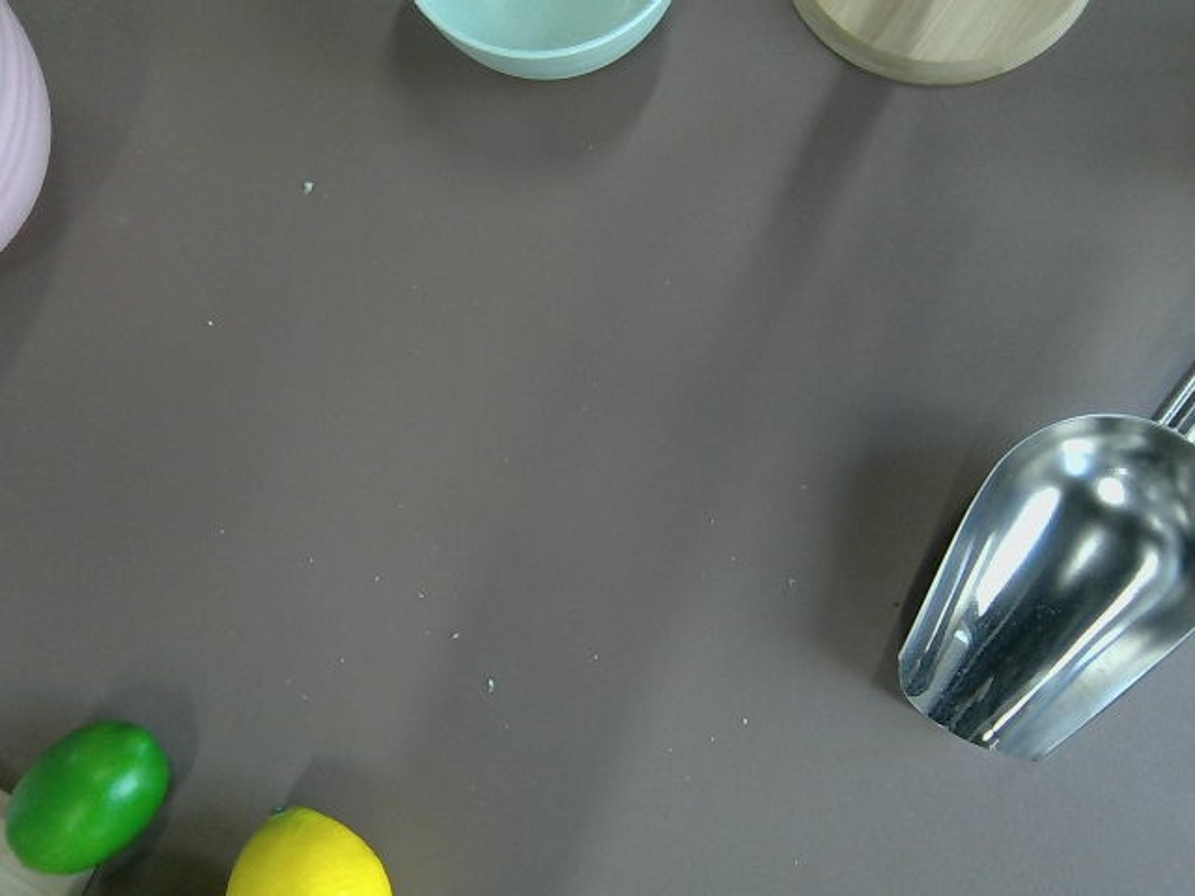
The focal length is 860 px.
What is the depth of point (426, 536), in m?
0.40
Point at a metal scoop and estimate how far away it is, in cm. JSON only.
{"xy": [1059, 596], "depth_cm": 35.0}
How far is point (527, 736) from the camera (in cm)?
38.4
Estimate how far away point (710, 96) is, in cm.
41.2
